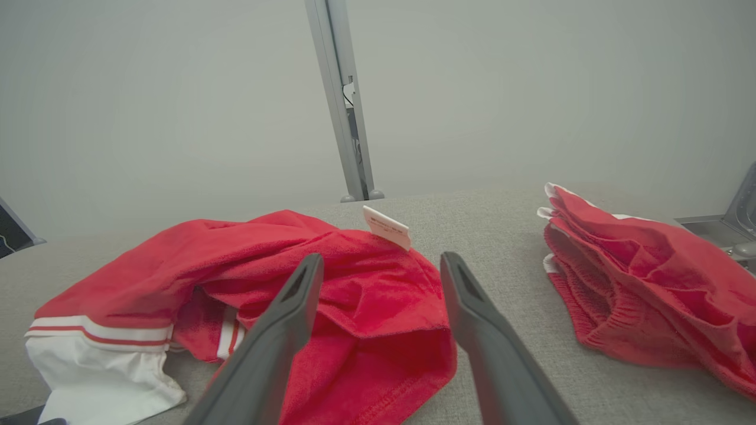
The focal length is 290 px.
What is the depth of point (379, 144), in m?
0.676
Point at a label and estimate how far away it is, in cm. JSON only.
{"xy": [387, 228], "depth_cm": 15.1}
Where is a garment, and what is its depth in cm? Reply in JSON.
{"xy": [657, 293], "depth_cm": 13.7}
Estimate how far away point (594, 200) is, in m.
0.357
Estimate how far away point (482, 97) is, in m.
0.604
